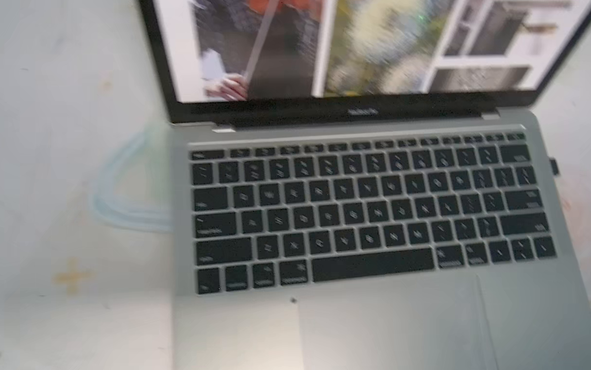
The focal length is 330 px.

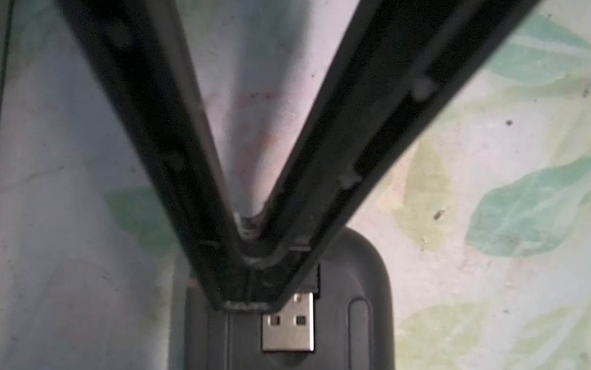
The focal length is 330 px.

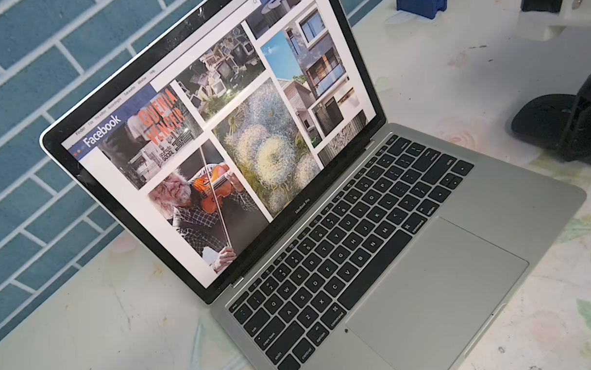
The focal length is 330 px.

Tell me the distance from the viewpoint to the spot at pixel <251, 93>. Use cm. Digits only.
32.7
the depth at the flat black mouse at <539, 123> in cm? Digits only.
34.1
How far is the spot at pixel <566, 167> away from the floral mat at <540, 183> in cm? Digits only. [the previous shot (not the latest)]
0.9
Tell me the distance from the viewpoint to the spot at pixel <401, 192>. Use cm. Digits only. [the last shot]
35.8
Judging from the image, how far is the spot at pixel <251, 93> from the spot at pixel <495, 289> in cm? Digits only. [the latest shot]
27.2
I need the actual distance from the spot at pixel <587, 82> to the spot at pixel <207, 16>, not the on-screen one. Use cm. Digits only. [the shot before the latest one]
12.2
